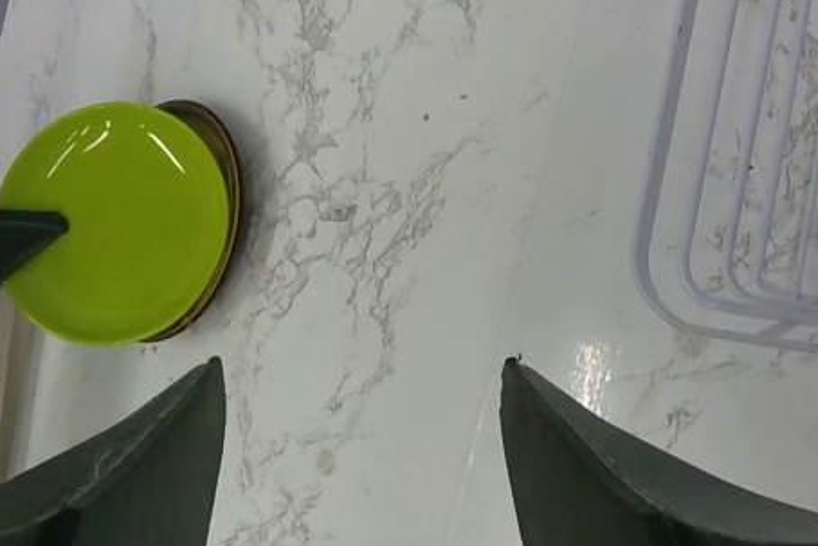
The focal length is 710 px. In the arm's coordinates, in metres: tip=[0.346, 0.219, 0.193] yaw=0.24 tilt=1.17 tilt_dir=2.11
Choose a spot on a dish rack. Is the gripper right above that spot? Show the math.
Dish rack: at (797, 209)
Where the gripper would land: (618, 404)
Offset right in the picture: about 0.073 m
Offset up in the picture: about 0.069 m
Picture right, in the arm's axes = (cos(yaw), sin(yaw)) = (cos(0.24), sin(0.24)) = (0.971, 0.238)
Picture up, in the arm's axes = (-sin(yaw), cos(yaw)) = (-0.238, 0.971)
Move = offset right * picture right + offset up * picture up = 0.073 * (0.971, 0.238) + 0.069 * (-0.238, 0.971) = (0.054, 0.084) m
New position = tip + move = (0.346, 0.219) + (0.054, 0.084) = (0.400, 0.303) m
Distance to move = sqrt(0.054^2 + 0.084^2) = 0.100 m
Lined up (within 0.02 m)? 0.100 >= 0.02, so no
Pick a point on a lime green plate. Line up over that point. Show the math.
Lime green plate: at (128, 173)
Where the gripper would land: (618, 404)
Offset right in the picture: about -0.283 m
Offset up in the picture: about 0.153 m
Picture right, in the arm's axes = (cos(yaw), sin(yaw)) = (cos(0.24), sin(0.24)) = (0.971, 0.238)
Picture up, in the arm's axes = (-sin(yaw), cos(yaw)) = (-0.238, 0.971)
Move = offset right * picture right + offset up * picture up = -0.283 * (0.971, 0.238) + 0.153 * (-0.238, 0.971) = (-0.311, 0.081) m
New position = tip + move = (0.346, 0.219) + (-0.311, 0.081) = (0.035, 0.300) m
Distance to move = sqrt((-0.311)^2 + 0.081^2) = 0.321 m
Lined up to begin with (within 0.02 m)? 0.321 >= 0.02, so no
